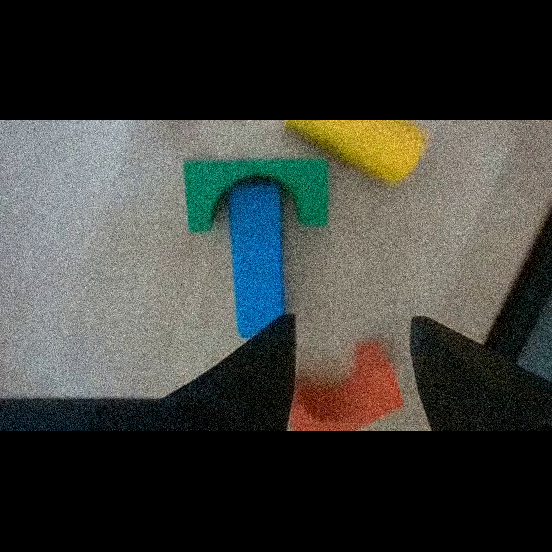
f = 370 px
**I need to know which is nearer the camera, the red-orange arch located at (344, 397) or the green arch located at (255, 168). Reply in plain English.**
The green arch is closest.

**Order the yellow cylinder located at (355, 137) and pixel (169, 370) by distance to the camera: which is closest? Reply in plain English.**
It looks like the yellow cylinder located at (355, 137) is nearer.

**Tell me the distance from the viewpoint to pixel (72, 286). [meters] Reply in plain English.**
Maybe 0.187 m.

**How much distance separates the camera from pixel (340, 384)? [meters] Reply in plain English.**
Roughly 0.226 m from the viewpoint.

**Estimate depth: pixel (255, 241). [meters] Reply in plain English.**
Approximately 0.180 m.

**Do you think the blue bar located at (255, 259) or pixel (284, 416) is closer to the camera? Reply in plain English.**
Pretty sure it's pixel (284, 416).

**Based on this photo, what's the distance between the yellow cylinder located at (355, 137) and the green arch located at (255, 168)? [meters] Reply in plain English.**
Approximately 0.046 m.

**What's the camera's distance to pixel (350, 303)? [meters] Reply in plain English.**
0.213 m or so.

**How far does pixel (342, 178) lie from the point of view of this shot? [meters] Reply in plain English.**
Roughly 0.192 m.

